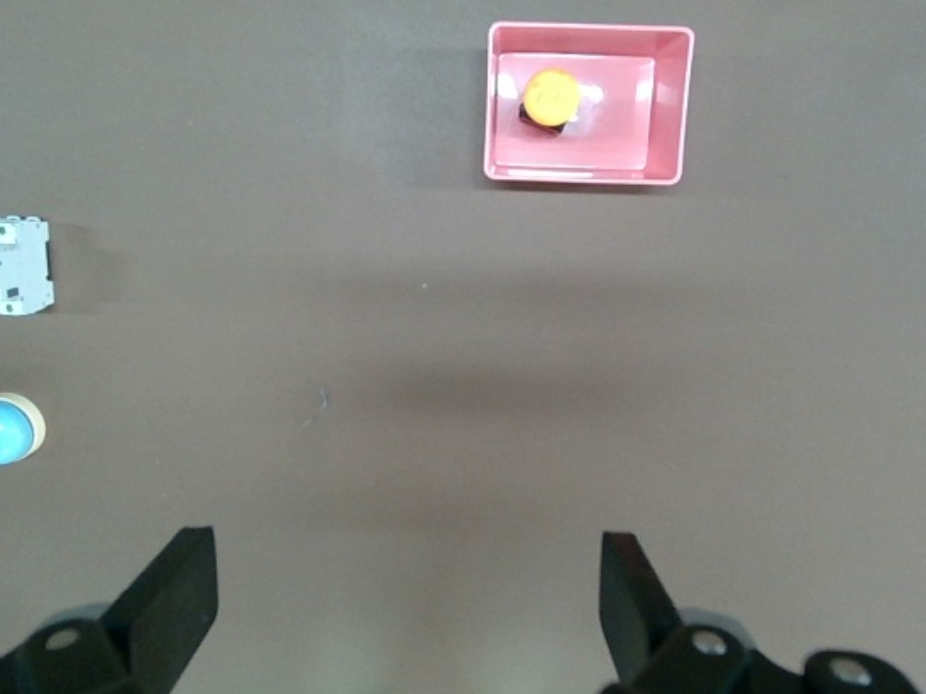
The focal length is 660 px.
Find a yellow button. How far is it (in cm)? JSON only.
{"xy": [552, 95], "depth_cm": 45.6}
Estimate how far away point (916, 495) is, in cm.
60.3
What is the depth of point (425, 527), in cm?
62.1
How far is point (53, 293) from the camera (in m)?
0.580
